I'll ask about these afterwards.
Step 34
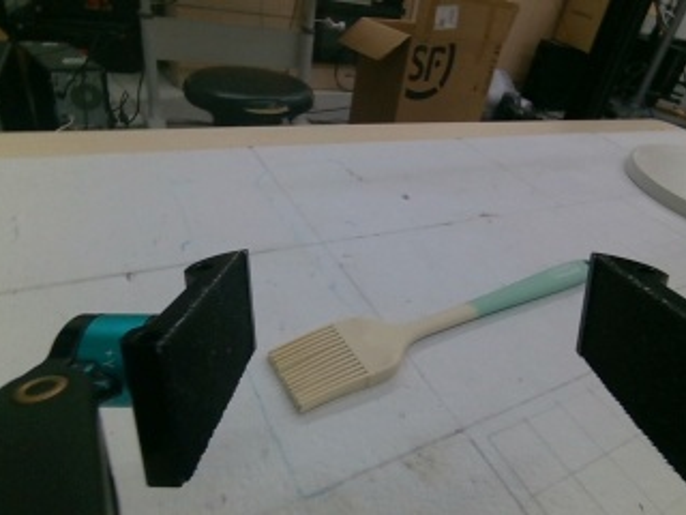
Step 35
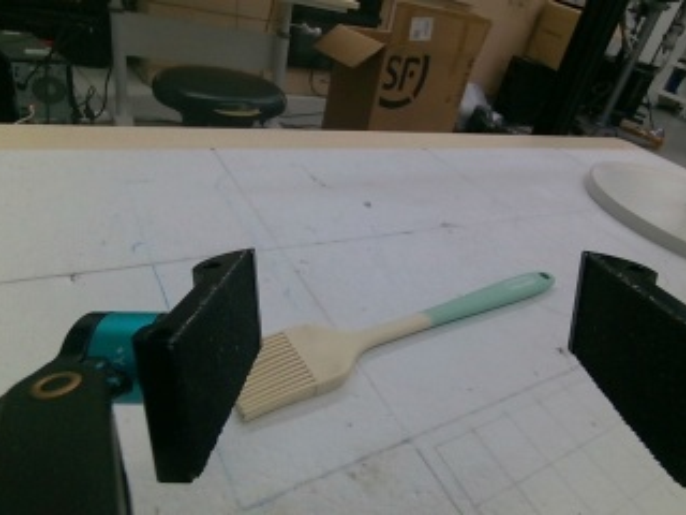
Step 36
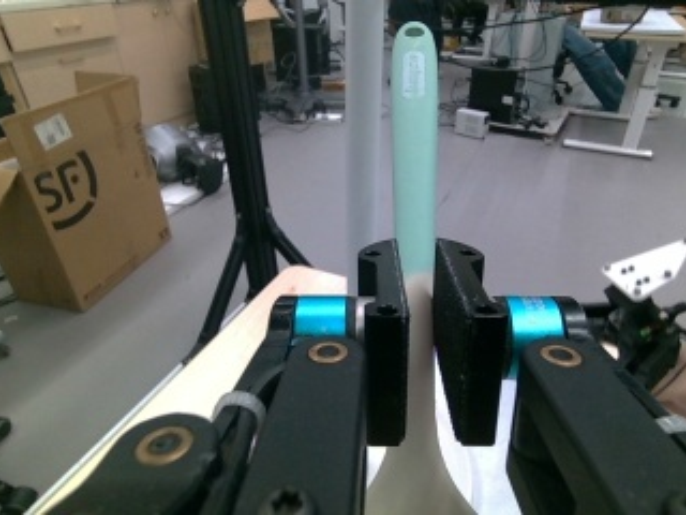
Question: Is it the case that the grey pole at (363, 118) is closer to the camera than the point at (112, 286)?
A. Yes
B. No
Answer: A

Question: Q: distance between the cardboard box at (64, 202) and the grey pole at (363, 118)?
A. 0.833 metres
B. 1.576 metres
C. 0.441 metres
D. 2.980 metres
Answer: B

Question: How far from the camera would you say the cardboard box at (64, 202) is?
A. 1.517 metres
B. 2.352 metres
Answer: A

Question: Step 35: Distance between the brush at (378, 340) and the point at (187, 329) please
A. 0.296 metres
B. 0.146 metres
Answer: B

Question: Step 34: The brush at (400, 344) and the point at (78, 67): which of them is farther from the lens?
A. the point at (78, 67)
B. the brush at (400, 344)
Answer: A

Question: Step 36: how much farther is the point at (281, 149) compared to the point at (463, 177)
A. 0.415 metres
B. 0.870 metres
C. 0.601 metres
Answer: A

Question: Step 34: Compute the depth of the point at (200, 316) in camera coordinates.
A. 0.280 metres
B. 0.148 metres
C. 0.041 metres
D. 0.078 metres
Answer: D

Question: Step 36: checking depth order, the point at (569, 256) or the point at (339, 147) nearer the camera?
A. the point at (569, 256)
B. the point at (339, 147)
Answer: A

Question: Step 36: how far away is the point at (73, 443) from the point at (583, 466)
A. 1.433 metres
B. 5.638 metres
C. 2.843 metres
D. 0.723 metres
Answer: A

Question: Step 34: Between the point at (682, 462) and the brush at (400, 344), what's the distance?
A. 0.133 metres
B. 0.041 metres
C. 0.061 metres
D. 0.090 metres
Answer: A

